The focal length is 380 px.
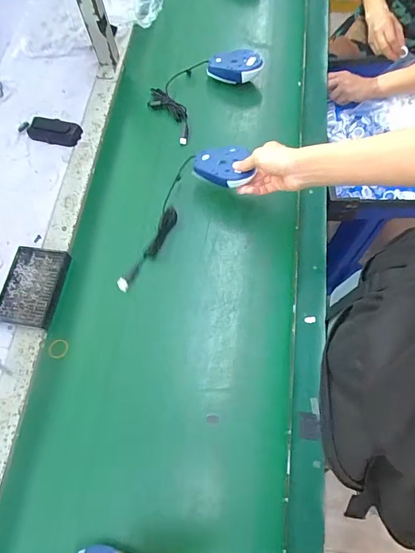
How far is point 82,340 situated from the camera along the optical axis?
606mm

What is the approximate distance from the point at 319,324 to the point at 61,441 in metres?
0.425

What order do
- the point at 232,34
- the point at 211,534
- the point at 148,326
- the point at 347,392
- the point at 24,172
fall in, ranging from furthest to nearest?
the point at 232,34 > the point at 24,172 > the point at 148,326 > the point at 211,534 > the point at 347,392

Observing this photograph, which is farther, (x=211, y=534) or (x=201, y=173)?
(x=201, y=173)

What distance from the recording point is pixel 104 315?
617 mm

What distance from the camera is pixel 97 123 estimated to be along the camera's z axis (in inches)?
30.56

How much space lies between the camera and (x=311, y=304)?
0.615 m

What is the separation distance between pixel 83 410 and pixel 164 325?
172mm

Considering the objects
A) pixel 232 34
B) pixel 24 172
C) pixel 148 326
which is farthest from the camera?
pixel 232 34

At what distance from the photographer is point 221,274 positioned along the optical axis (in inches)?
25.39

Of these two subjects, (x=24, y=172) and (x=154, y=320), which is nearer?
(x=154, y=320)

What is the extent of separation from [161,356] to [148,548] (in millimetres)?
250

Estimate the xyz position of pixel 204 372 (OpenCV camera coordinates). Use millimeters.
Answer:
(-4, 148, 585)

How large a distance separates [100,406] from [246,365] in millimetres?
228

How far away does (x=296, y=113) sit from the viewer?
2.673ft

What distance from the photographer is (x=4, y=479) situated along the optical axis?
0.544m

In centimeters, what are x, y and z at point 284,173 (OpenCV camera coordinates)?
(11.0, -14.8, 54.0)

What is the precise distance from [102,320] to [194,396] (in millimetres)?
190

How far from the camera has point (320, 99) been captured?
0.819 m

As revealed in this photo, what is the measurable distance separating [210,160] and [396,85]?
1.987ft

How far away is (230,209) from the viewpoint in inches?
27.01

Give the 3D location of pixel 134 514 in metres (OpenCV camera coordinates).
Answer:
(-0.098, 0.323, 0.517)

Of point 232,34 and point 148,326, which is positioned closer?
point 148,326
